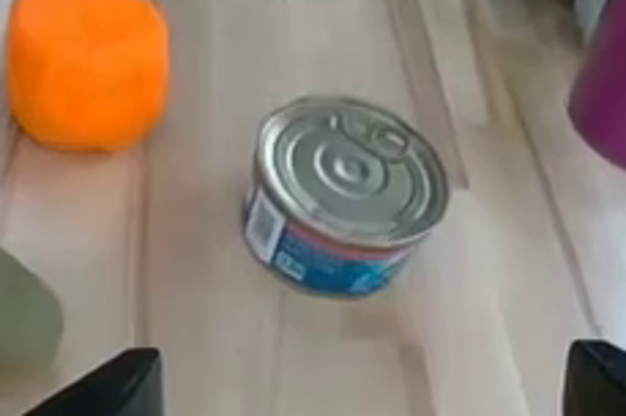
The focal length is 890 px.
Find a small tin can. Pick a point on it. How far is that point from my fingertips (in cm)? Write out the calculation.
Where the fingertips would meet: at (386, 392), depth ≈ 10.9 cm
Small tin can: at (348, 198), depth ≈ 37.0 cm
Ahead = object depth − fingertip depth = 37.0 − 10.9 = 26.1 cm
Right of the fingertips ≈ 1.0 cm
Down from the fingertips ≈ -3.6 cm
Distance = √(ahead² + right² + down²) = √(26.1² + 1.0² + (-3.6)²) = 26.4 cm
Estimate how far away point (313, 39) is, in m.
0.50
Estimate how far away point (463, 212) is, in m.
0.44
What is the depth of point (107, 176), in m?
0.40
